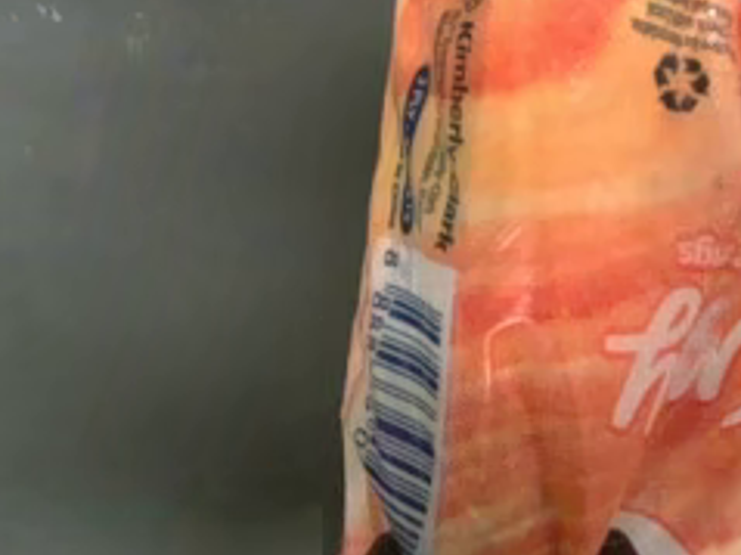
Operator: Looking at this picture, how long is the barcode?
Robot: About 2.3 cm.
